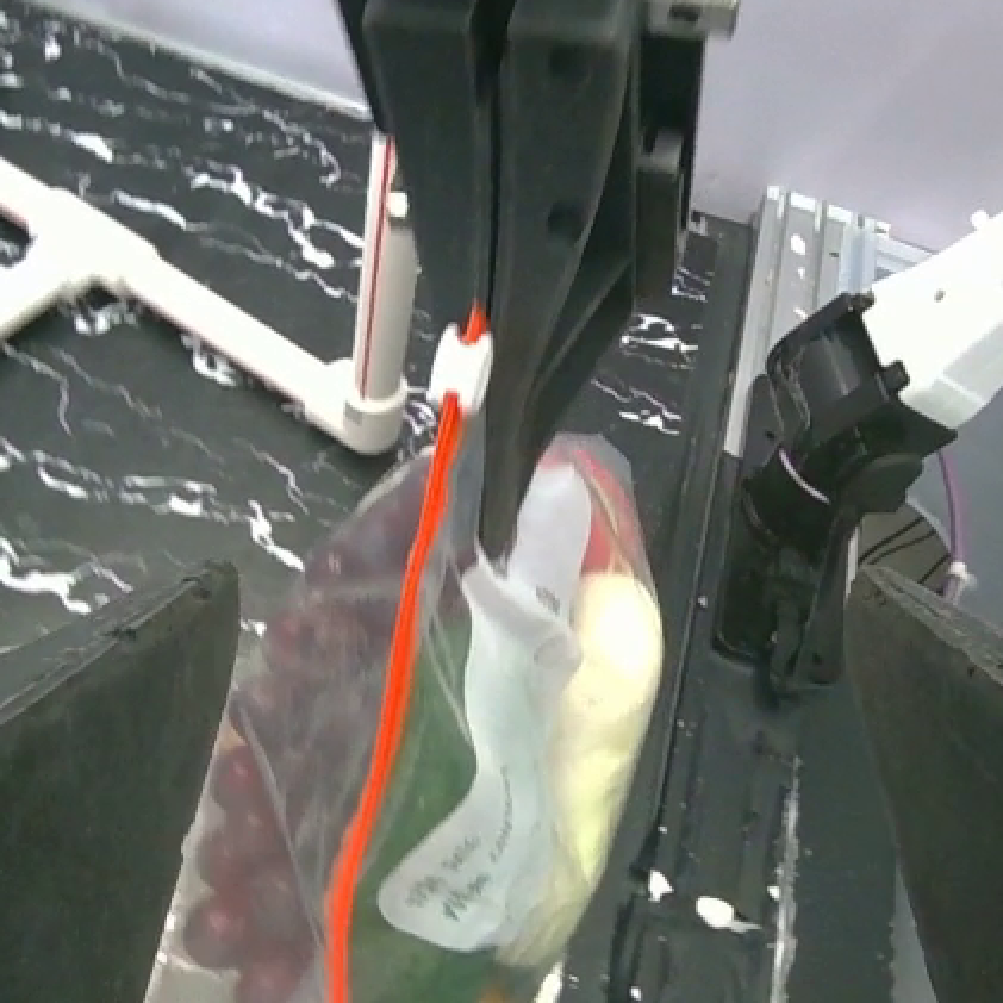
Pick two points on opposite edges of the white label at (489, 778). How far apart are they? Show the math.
Actual size ≈ 12.6 cm
Opposite edges: (446, 946), (571, 469)
Size in pixels = √((571 - 446)² + (946 - 469)²) = 493 px
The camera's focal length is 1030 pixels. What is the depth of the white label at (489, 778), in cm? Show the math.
Depth = focal length · actual size / size in pixels = 1030 · 12.6 / 493 = 26.3 cm
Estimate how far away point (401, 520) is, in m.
0.266
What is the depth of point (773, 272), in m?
0.727
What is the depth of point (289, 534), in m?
0.523
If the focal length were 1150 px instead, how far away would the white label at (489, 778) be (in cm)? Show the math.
Depth = focal length · actual size / size in pixels = 1150 · 12.6 / 493 = 29.4 cm
